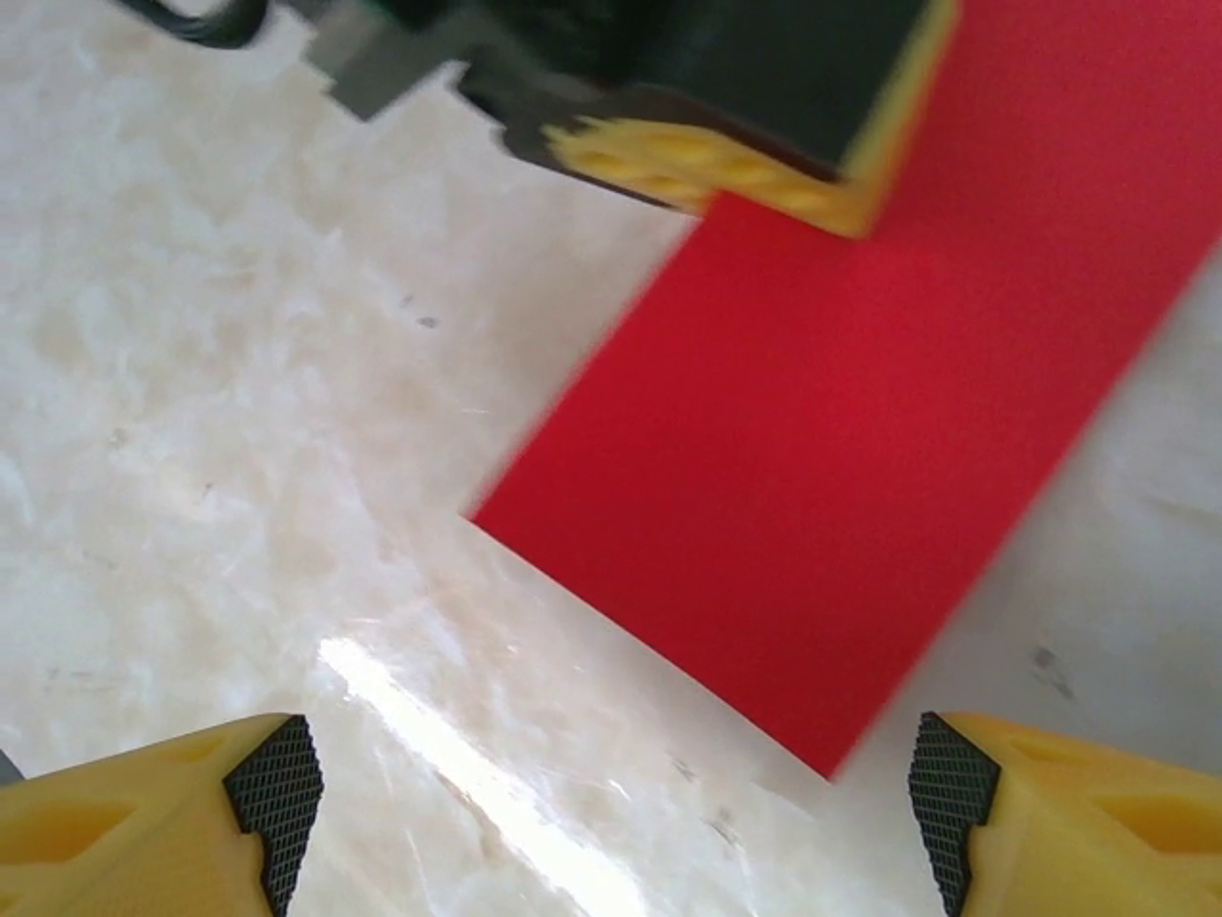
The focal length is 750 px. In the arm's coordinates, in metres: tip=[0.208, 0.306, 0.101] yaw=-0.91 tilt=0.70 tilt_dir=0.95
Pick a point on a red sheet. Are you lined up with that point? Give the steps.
Red sheet: at (804, 444)
Spot straight below the gripper: (702, 694)
Gap right in the image ≈ 0.026 m
Gap up in the image ≈ 0.048 m
Image right, in the arm's axes = (cos(yaw), sin(yaw)) = (cos(-0.91), sin(-0.91)) = (0.614, -0.790)
Image up, in the arm's axes = (-sin(yaw), cos(yaw)) = (0.790, 0.614)
Move = gap right × image right + gap up × image up = 0.026 × (0.614, -0.790) + 0.048 × (0.790, 0.614) = (0.054, 0.009) m
Target = tip + move = (0.208, 0.306) + (0.054, 0.009) = (0.262, 0.315) m
Distance to move = √(0.054² + 0.009²) = 0.055 m
Lined up (within 0.02 m)? 0.055 ≥ 0.02, so no
